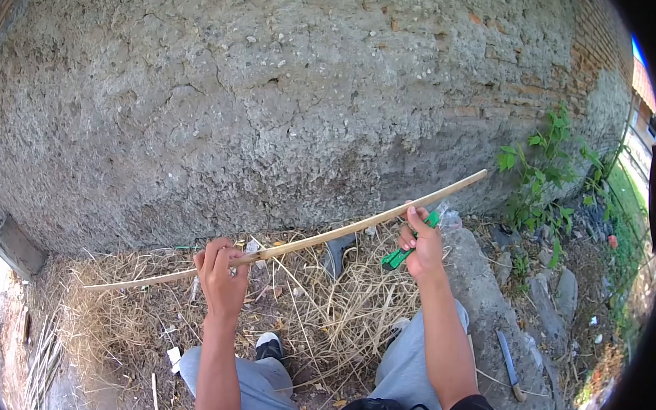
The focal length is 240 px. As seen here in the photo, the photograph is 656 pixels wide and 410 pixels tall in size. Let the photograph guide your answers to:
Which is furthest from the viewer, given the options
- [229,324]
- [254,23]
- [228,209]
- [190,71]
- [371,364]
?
[228,209]

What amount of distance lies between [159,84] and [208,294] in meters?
0.582

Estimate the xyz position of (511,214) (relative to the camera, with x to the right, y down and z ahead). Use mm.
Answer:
(1169, 66, 1174)

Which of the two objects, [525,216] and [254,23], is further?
[525,216]

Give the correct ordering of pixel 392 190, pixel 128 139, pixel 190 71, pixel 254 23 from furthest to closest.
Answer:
1. pixel 392 190
2. pixel 128 139
3. pixel 190 71
4. pixel 254 23

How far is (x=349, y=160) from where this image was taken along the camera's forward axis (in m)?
0.802

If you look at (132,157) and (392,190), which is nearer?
(132,157)

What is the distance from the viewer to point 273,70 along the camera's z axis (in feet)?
1.744

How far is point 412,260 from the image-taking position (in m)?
0.399

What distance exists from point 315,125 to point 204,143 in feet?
1.162

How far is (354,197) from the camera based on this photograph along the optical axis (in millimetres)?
939

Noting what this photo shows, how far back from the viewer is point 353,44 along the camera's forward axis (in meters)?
0.534

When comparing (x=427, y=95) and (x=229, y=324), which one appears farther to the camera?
(x=427, y=95)

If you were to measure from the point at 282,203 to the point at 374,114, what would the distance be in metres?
0.460

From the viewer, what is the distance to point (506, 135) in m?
0.860

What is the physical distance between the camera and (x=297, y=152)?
0.738 metres

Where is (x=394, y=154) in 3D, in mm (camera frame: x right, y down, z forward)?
(244, -179, 826)

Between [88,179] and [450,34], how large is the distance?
1.420 metres

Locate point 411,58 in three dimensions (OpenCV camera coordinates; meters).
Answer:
(0.262, -0.432, 0.584)

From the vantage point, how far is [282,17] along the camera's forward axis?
0.444 meters

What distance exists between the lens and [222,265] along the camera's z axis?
1.042ft

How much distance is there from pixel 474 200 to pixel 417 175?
508 mm

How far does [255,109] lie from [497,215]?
1.559 meters
